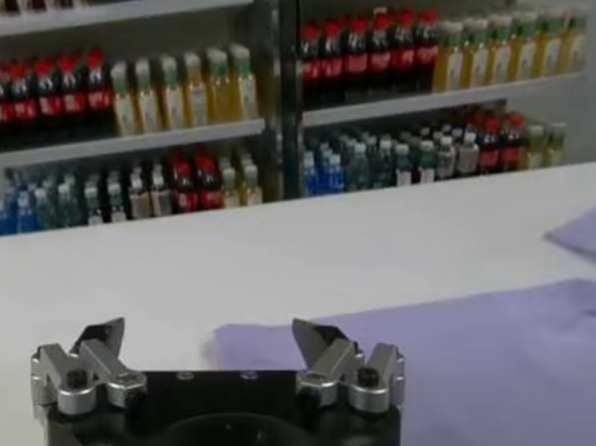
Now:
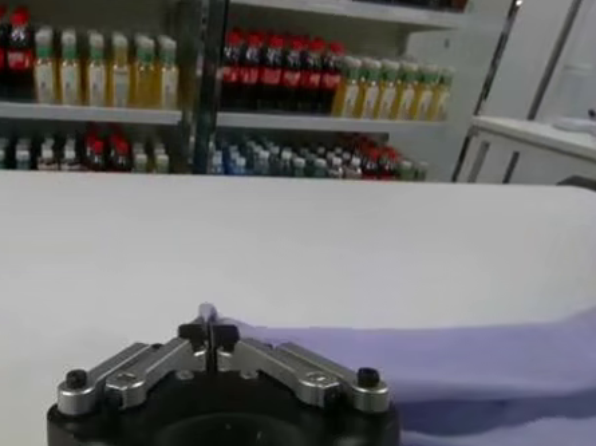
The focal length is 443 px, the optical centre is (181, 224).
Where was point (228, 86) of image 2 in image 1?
[310, 83]
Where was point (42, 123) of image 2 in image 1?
[128, 155]
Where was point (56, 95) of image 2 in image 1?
[138, 126]
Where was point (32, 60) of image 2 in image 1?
[111, 97]
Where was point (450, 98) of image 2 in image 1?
[587, 40]
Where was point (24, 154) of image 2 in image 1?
[116, 188]
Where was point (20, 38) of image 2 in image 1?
[98, 78]
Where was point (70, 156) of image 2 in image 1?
[158, 182]
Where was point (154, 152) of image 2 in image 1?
[241, 163]
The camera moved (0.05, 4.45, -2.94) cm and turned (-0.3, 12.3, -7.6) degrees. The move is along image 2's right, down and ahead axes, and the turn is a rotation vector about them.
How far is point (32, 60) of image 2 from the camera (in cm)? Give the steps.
Match in image 1: (111, 97)
Lens distortion: small
With the camera's turn undone = (111, 97) rotated by (0.3, -12.3, 7.6) degrees = (28, 72)
Shift in y = 72 - 60 = 12 px
Pixels from centre = 72 - 224 = -152 px
Depth = (focal length × move down - pixels from centre × move ahead) / shift = (443 × 4.45 - (-152) × (-2.94)) / 12 = (1971.35 - 446.88) / 12 = 1524.47 / 12 = 127.0 cm
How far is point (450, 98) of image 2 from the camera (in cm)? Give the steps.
Match in image 1: (587, 40)
Lens distortion: small
With the camera's turn undone = (587, 40) rotated by (0.3, -12.3, 7.6) degrees = (456, 107)
Shift in y = 107 - 98 = 9 px, too small to triangulate
Depth by eye ≈ 156.2 cm
